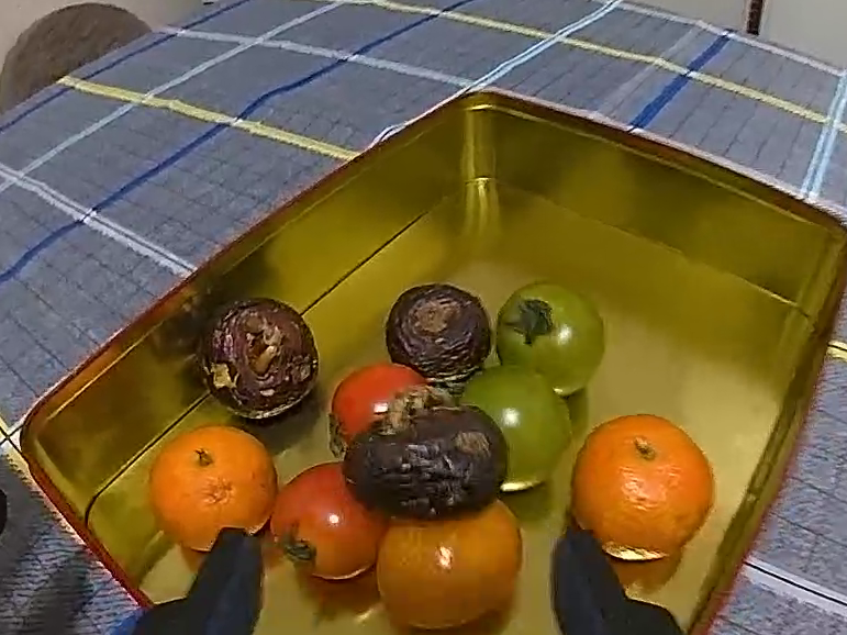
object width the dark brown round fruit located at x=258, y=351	38 mm
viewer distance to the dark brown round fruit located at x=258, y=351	209 mm
